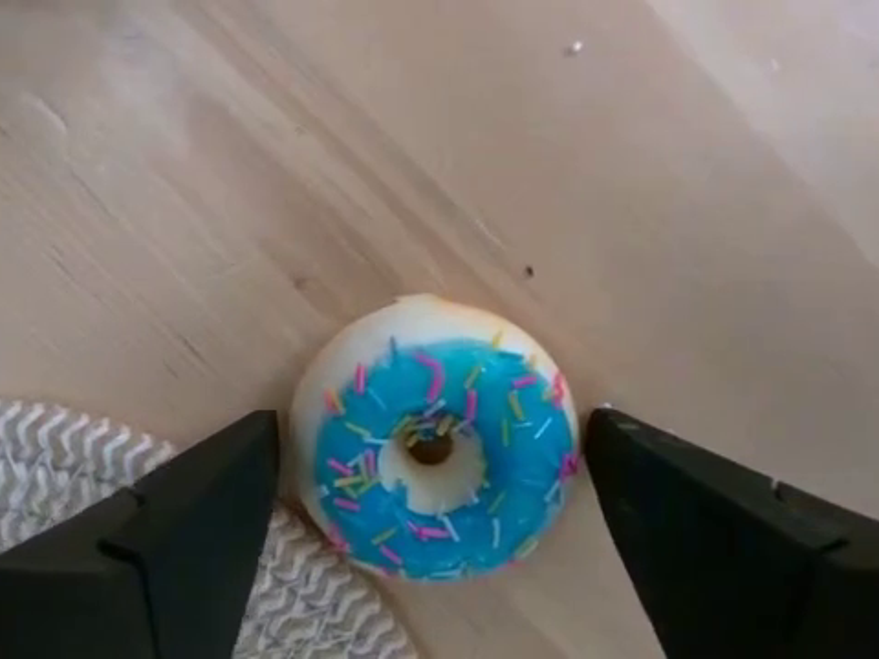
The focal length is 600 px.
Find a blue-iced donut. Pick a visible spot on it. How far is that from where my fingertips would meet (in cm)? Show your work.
Where the fingertips would meet: at (444, 433), depth ≈ 10.9 cm
Blue-iced donut: at (434, 460), depth ≈ 10.2 cm
Forward = object depth − fingertip depth = 10.2 − 10.9 = -0.7 cm
Right of the fingertips ≈ -0.2 cm
Down from the fingertips ≈ 0.3 cm
Distance = √(forward² + right² + down²) = √((-0.7)² + (-0.2)² + 0.3²) = 0.8 cm
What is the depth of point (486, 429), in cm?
9.4
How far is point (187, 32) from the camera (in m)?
0.10
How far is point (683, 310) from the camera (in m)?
0.11
